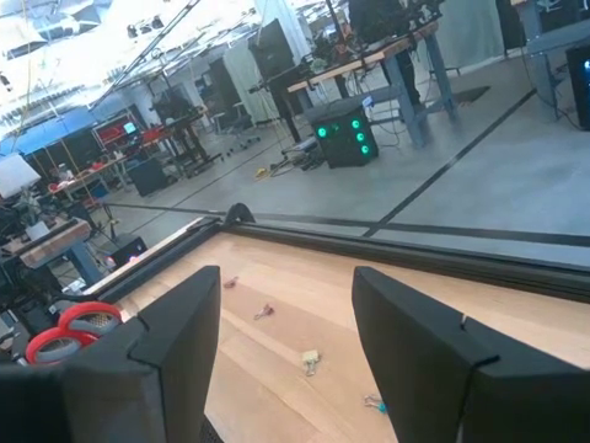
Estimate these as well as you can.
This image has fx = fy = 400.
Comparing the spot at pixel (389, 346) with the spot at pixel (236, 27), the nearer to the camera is the spot at pixel (389, 346).
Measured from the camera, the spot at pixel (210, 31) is 4.77 meters away.
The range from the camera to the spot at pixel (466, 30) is 4.62 meters.
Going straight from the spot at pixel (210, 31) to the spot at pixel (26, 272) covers 4.82 meters.
